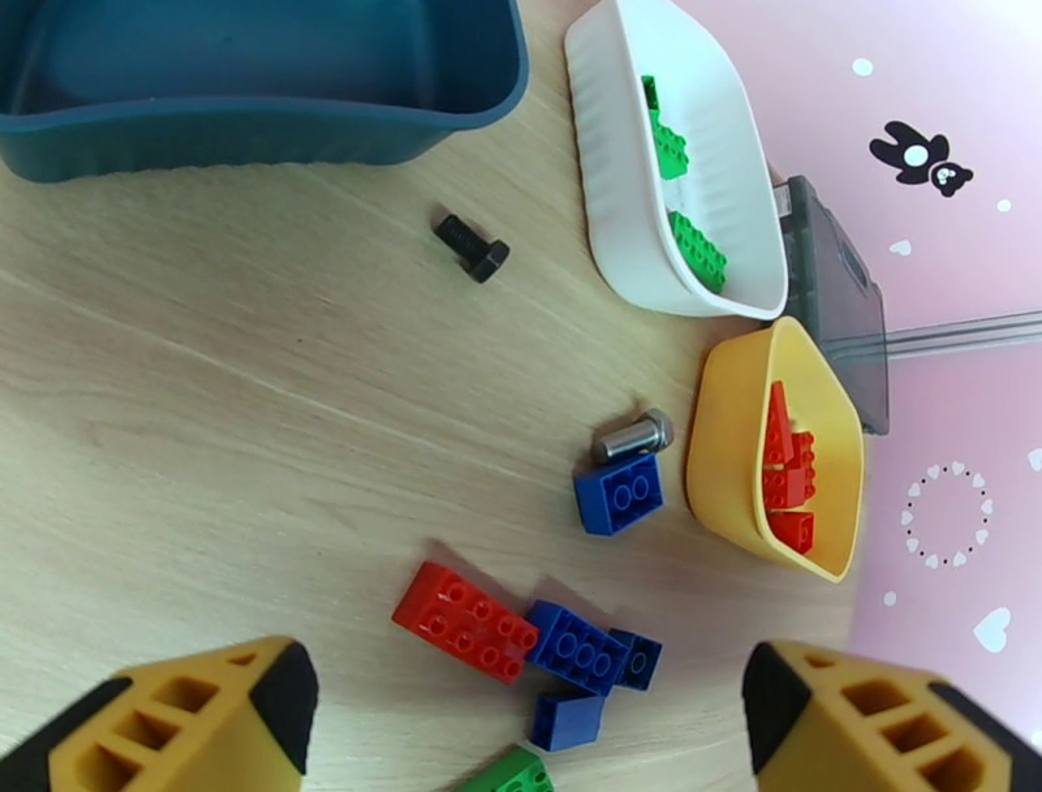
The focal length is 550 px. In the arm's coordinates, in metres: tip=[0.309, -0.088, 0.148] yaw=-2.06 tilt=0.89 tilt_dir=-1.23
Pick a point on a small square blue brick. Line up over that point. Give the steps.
Small square blue brick: at (616, 496)
Going straight down, the gripper lands at: (301, 565)
Offset right in the image ~ 0.159 m
Offset up in the image ~ 0.028 m
Image right, in the arm's axes = (cos(yaw), sin(yaw)) = (cos(-2.06), sin(-2.06)) = (-0.470, -0.883)
Image up, in the arm's axes = (-sin(yaw), cos(yaw)) = (0.883, -0.470)
Move = offset right * image right + offset up * image up = 0.159 * (-0.470, -0.883) + 0.028 * (0.883, -0.470) = (-0.050, -0.154) m
New position = tip + move = (0.309, -0.088) + (-0.050, -0.154) = (0.259, -0.242) m
Length of the move = sqrt((-0.050)**2 + (-0.154)**2) = 0.162 m
Lined up before the move (within 0.02 m)? 0.162 >= 0.02, so no
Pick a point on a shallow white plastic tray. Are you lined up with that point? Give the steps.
Shallow white plastic tray: at (624, 39)
Going straight down, the gripper lands at: (301, 565)
Offset right in the image ~ 0.126 m
Offset up in the image ~ 0.282 m
Image right, in the arm's axes = (cos(yaw), sin(yaw)) = (cos(-2.06), sin(-2.06)) = (-0.470, -0.883)
Image up, in the arm's axes = (-sin(yaw), cos(yaw)) = (0.883, -0.470)
Move = offset right * image right + offset up * image up = 0.126 * (-0.470, -0.883) + 0.282 * (0.883, -0.470) = (0.190, -0.244) m
New position = tip + move = (0.309, -0.088) + (0.190, -0.244) = (0.499, -0.332) m
Length of the move = sqrt(0.190**2 + (-0.244)**2) = 0.309 m
Lined up (within 0.02 m)? 0.309 >= 0.02, so no
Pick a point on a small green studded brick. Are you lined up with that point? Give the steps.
Small green studded brick: at (707, 262)
Going straight down, the gripper lands at: (301, 565)
Offset right in the image ~ 0.251 m
Offset up in the image ~ 0.184 m
Image right, in the arm's axes = (cos(yaw), sin(yaw)) = (cos(-2.06), sin(-2.06)) = (-0.470, -0.883)
Image up, in the arm's axes = (-sin(yaw), cos(yaw)) = (0.883, -0.470)
Move = offset right * image right + offset up * image up = 0.251 * (-0.470, -0.883) + 0.184 * (0.883, -0.470) = (0.045, -0.308) m
New position = tip + move = (0.309, -0.088) + (0.045, -0.308) = (0.354, -0.396) m
Length of the move = sqrt(0.045**2 + (-0.308)**2) = 0.311 m
Lined up (within 0.02 m)? 0.311 >= 0.02, so no
